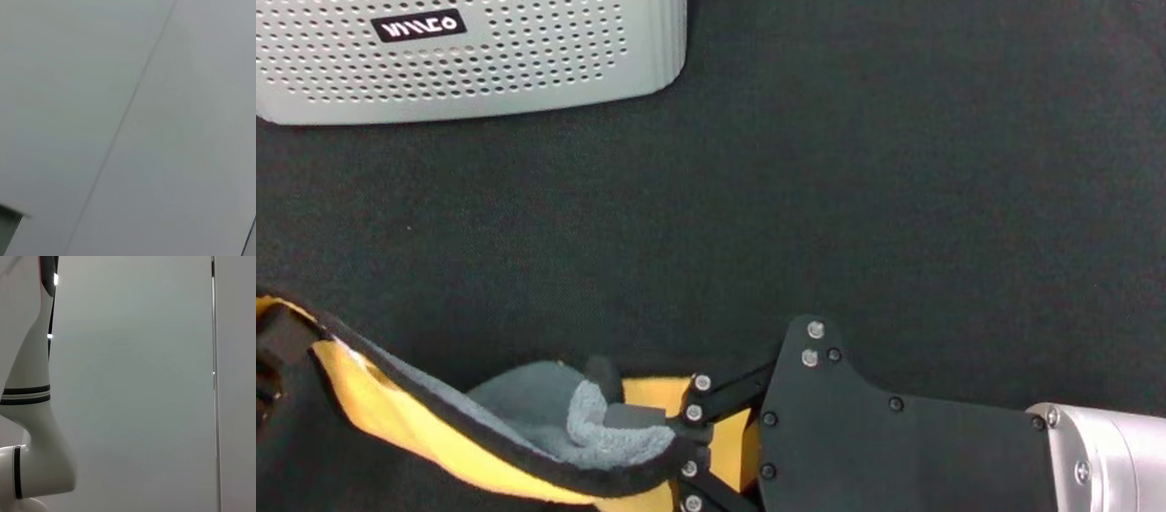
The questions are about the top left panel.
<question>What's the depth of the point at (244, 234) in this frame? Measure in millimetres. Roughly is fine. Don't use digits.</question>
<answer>one thousand one hundred six millimetres</answer>
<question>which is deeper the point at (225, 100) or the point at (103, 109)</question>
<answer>the point at (225, 100)</answer>
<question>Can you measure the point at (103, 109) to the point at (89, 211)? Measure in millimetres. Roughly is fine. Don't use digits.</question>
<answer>one hundred forty-eight millimetres</answer>
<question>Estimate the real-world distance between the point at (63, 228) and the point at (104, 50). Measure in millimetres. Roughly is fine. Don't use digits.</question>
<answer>two hundred fifty-four millimetres</answer>
